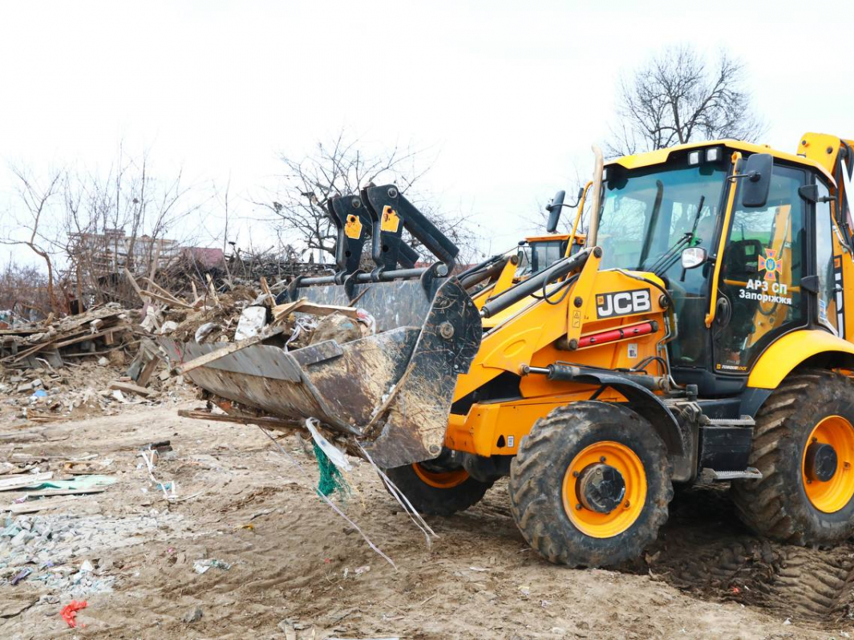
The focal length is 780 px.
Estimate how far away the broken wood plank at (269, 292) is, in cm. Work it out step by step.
Opposite edges: (261, 276), (273, 308)
Real size ≈ 19.4 cm
Size in pixels = √((273 - 261)² + (308 - 276)²) = 34 px
Depth = focal length · real size / size in pixels = 780 · 19.4 / 34 = 445.1 cm
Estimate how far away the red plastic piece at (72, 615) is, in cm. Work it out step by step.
Opposite edges: (84, 600), (70, 627)
Real size ≈ 16.2 cm
Size in pixels = √((84 - 70)² + (627 - 600)²) = 30 px
Depth = focal length · real size / size in pixels = 780 · 16.2 / 30 = 421.2 cm
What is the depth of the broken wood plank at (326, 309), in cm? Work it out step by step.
Opposite edges: (299, 306), (356, 314)
Real size ≈ 32.9 cm
Size in pixels = √((356 - 299)² + (314 - 306)²) = 58 px
Depth = focal length · real size / size in pixels = 780 · 32.9 / 58 = 442.4 cm
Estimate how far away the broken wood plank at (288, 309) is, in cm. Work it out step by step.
Opposite edges: (272, 309), (305, 300)
Real size ≈ 18.6 cm
Size in pixels = √((305 - 272)² + (309 - 300)²) = 34 px
Depth = focal length · real size / size in pixels = 780 · 18.6 / 34 = 426.7 cm
